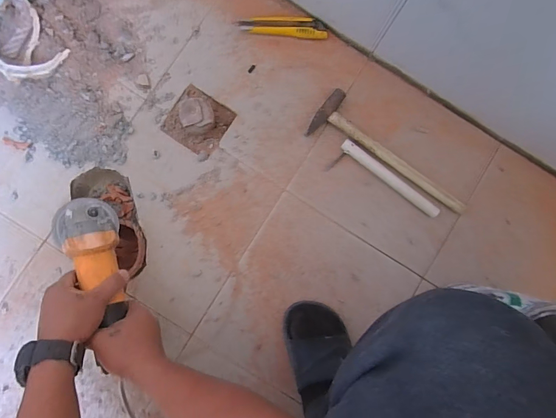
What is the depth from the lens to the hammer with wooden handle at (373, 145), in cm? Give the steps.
Edges: (309, 124), (464, 205)
Real size parallel to the image plane ≈ 31.4 cm
Apparent size = √((464 − 309)² + (205 − 124)²) = 175 px
Focal length ≈ 340 px
Depth = focal length × real size / apparent size = 340 × 31.4 / 175 = 61.0 cm
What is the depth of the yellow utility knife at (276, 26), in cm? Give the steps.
Edges: (236, 21), (327, 30)
Real size parallel to the image plane ≈ 16.4 cm
Apparent size = √((327 − 236)² + (30 − 21)²) = 91 px
Depth = focal length × real size / apparent size = 340 × 16.4 / 91 = 61.3 cm
